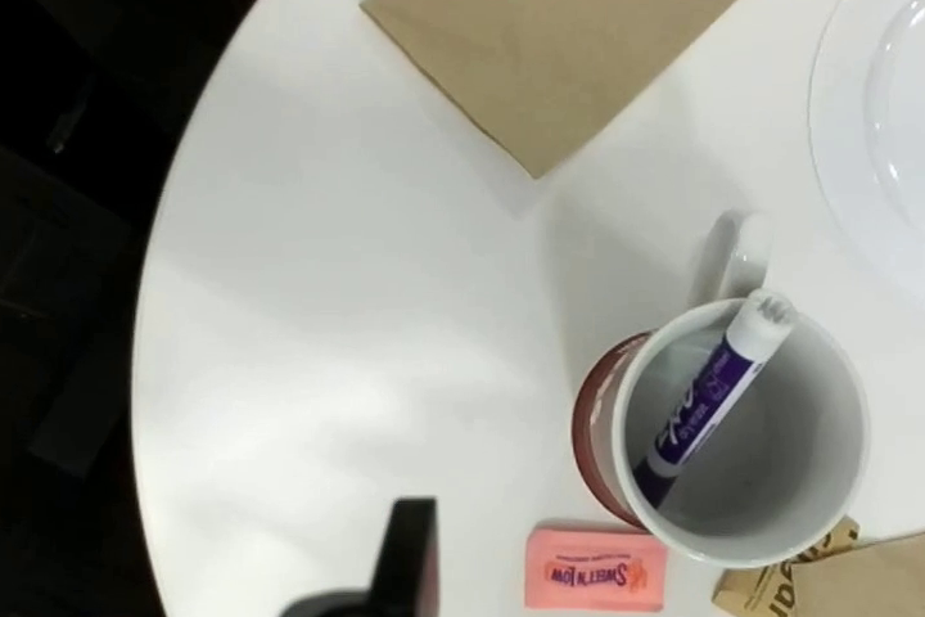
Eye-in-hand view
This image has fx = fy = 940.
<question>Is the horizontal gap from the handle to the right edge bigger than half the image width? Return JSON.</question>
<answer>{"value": "no"}</answer>
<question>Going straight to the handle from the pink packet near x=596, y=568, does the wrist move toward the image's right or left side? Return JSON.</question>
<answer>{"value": "right"}</answer>
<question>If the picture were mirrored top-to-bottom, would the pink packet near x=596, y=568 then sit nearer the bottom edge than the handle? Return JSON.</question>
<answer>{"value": "no"}</answer>
